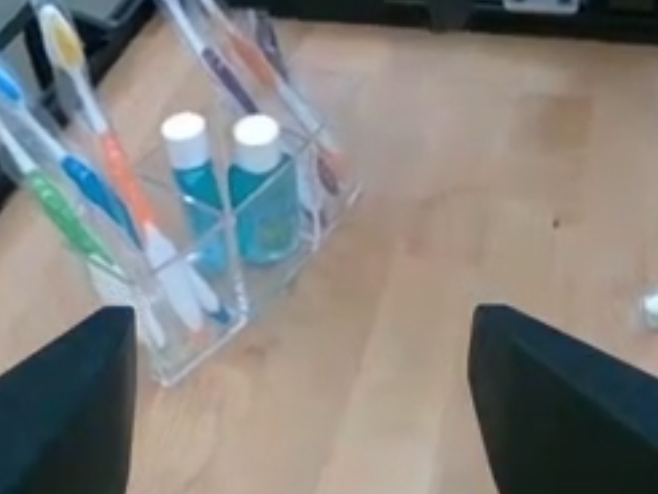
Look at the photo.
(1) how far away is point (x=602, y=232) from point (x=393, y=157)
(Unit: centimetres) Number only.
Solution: 13.2
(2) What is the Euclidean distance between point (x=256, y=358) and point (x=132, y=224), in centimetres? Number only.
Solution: 9.7
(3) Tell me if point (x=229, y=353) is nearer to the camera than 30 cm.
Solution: No.
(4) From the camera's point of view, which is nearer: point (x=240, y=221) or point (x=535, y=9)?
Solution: point (x=240, y=221)
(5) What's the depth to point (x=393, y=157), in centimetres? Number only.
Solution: 55.7
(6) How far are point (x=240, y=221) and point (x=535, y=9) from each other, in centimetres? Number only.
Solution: 30.6
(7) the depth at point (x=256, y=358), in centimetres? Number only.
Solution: 45.3
